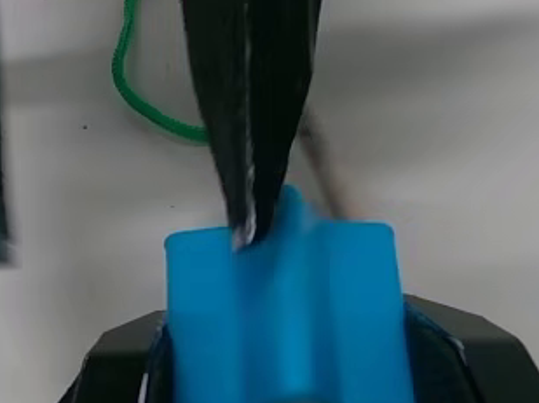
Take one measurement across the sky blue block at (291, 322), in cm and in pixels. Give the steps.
Physical size ≈ 2.9 cm
Opposite edges: (170, 333), (404, 312)
Size in pixels = √((404 − 170)² + (333 − 312)²) = 235 px
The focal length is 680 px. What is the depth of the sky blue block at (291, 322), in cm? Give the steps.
Depth = focal length × physical size / size in pixels = 680 × 2.9 / 235 = 8.4 cm
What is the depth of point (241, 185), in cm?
7.7
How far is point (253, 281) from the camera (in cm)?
8.4
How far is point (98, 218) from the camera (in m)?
0.115
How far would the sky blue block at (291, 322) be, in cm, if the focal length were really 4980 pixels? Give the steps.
Depth = focal length × physical size / size in pixels = 4980 × 2.9 / 235 = 61.5 cm
